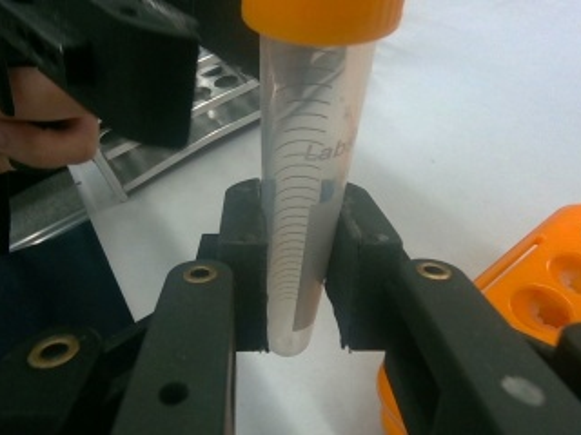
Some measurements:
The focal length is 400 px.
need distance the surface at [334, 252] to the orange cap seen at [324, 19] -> I'd say 0.048 meters.
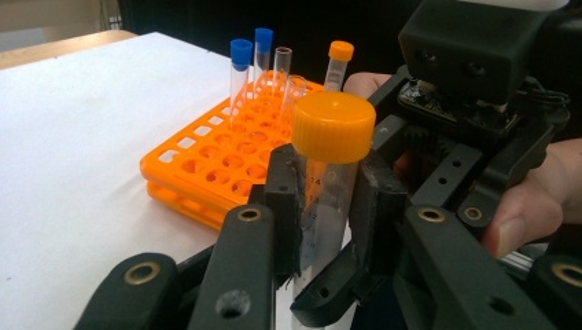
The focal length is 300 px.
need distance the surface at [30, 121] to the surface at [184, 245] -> I'd say 0.236 meters.
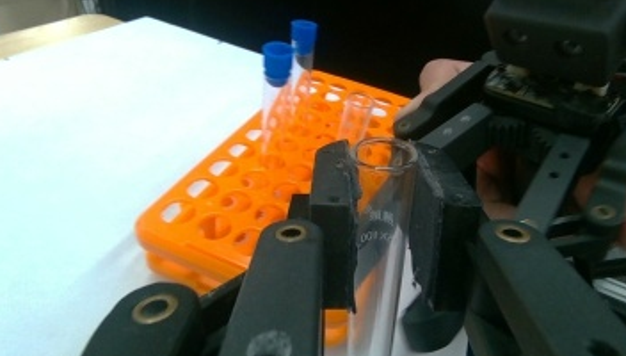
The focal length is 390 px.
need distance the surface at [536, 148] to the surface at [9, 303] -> I'd say 0.273 meters.
